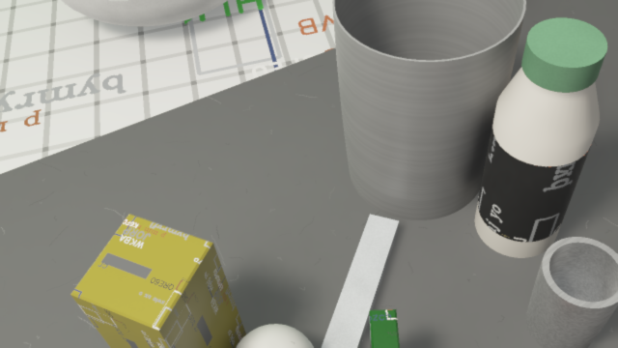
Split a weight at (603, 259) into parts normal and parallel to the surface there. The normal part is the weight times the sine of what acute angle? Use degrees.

1°.

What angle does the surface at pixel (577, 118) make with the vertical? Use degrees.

19°.

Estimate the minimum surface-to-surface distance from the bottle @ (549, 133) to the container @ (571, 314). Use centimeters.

2.1 cm.

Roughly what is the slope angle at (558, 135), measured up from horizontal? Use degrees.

71°.

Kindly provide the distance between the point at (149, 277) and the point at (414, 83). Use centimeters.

13.4 cm.

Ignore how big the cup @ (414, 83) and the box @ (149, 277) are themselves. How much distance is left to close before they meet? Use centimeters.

10.0 cm.

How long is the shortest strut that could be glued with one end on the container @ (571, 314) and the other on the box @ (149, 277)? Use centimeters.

13.3 cm.

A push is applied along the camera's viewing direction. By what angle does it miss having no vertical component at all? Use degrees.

51°.

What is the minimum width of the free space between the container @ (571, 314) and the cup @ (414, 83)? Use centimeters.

6.0 cm.

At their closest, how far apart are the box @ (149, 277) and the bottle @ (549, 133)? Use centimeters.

13.3 cm.

